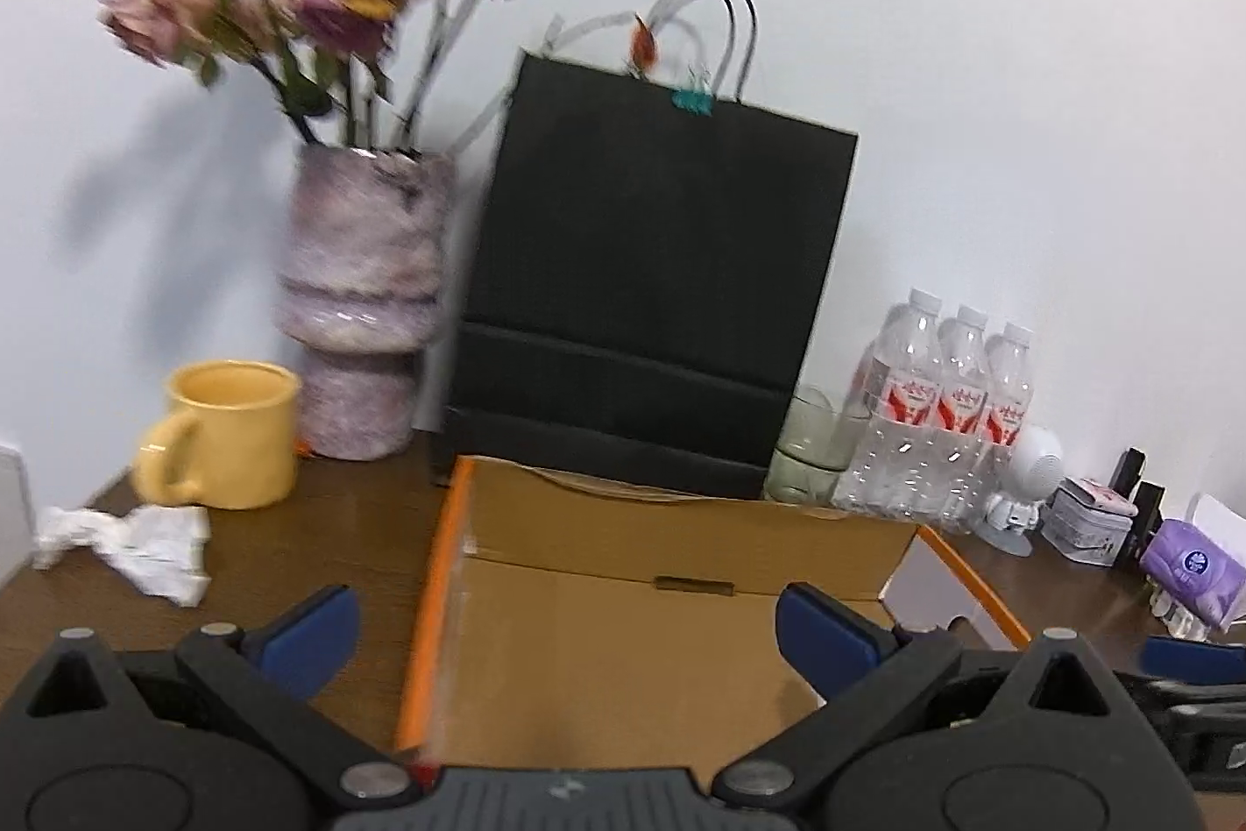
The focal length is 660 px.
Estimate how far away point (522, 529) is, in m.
0.41
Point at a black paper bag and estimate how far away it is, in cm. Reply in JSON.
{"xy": [649, 280], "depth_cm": 45.7}
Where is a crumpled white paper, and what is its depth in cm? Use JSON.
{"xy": [135, 543], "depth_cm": 31.8}
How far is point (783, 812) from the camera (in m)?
0.06
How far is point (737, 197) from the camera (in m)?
0.43
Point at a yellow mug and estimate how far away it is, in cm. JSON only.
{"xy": [228, 430], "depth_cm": 38.0}
